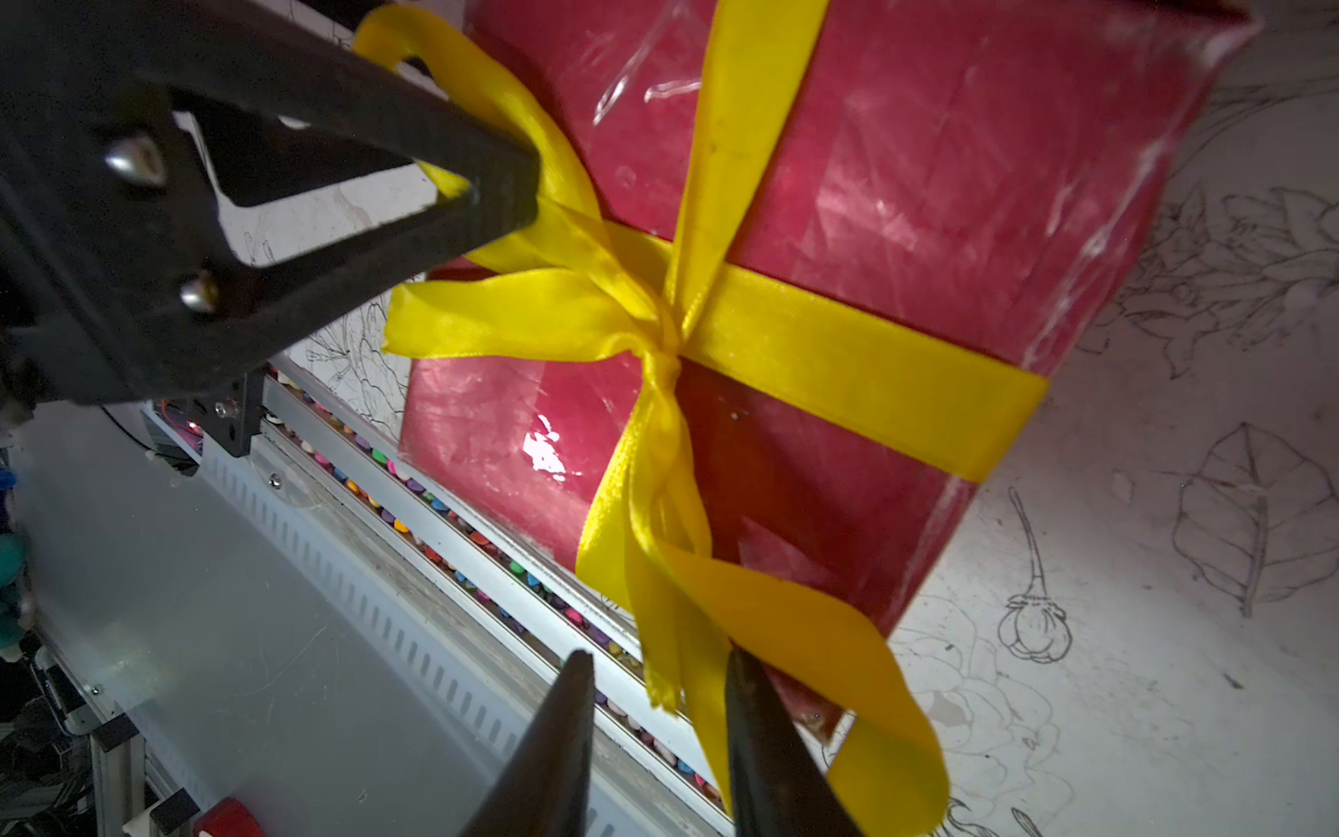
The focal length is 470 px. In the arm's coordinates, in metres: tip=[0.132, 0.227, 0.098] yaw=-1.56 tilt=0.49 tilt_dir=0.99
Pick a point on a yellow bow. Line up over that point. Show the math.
Yellow bow: at (652, 326)
Spot straight below the gripper: (666, 669)
Gap right in the image ~ -0.007 m
Gap up in the image ~ 0.065 m
Image right, in the arm's axes = (cos(yaw), sin(yaw)) = (cos(-1.56), sin(-1.56)) = (0.011, -1.000)
Image up, in the arm's axes = (-sin(yaw), cos(yaw)) = (1.000, 0.011)
Move = gap right * image right + gap up * image up = -0.007 * (0.011, -1.000) + 0.065 * (1.000, 0.011) = (0.065, 0.008) m
Goal = tip + move = (0.132, 0.227) + (0.065, 0.008) = (0.197, 0.235) m
Length of the move = sqrt(0.065**2 + 0.008**2) = 0.065 m
Lined up already (within 0.02 m)? 0.065 >= 0.02, so no
